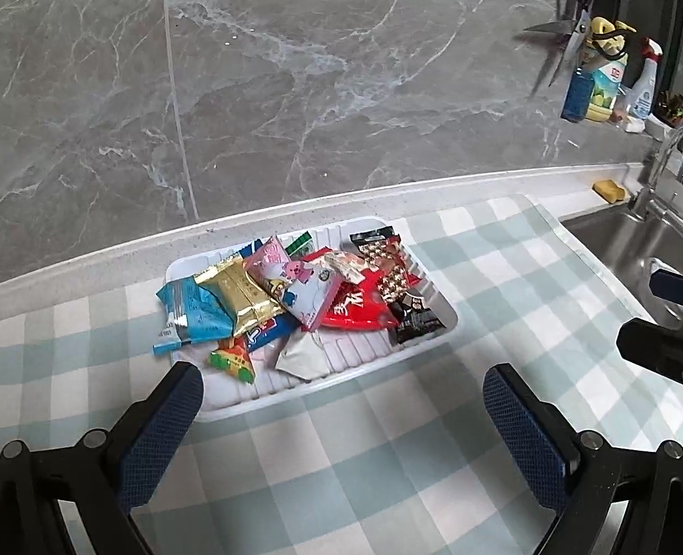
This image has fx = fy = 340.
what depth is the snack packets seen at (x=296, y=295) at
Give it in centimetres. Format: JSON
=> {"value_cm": 27.4}
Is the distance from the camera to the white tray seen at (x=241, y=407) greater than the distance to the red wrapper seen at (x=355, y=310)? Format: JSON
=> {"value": false}
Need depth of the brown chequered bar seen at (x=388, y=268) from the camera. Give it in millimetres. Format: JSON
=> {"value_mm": 342}
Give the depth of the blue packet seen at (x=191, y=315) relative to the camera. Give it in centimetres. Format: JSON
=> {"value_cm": 26.6}
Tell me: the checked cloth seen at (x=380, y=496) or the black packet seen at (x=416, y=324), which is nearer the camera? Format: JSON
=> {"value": "checked cloth"}
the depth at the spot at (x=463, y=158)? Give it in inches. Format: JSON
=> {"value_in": 18.4}
